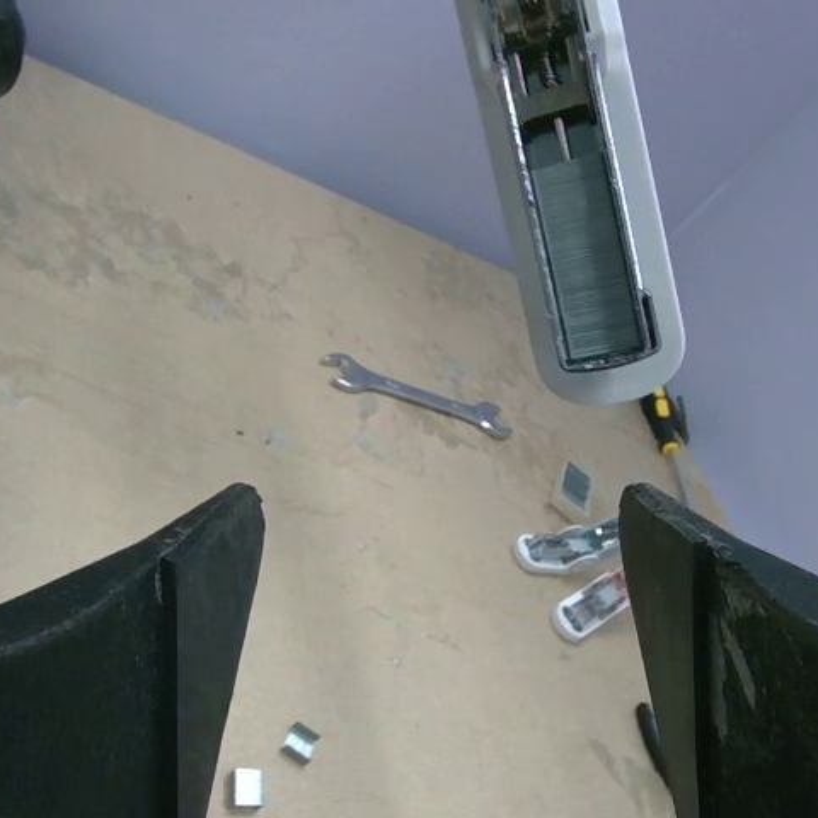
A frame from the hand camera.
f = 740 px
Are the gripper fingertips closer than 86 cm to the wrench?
Yep
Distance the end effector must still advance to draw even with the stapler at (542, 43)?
4 cm
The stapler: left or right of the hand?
Right
